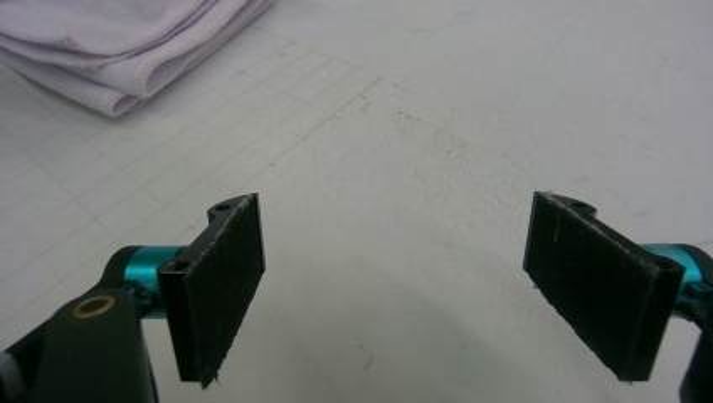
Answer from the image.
The z-distance from the camera to the towel @ (126, 51) is 0.203 m.
Taking depth into account, the spot at pixel (347, 281) and the towel @ (126, 51) are 0.181 m apart.
The spot at pixel (64, 274) and the spot at pixel (522, 217) sit about 0.189 m from each other.
The spot at pixel (248, 59) and the spot at pixel (379, 225) differ in depth, and the closer of them is the spot at pixel (379, 225).
Along the camera's viewing axis, the spot at pixel (197, 249) is 0.070 m out.
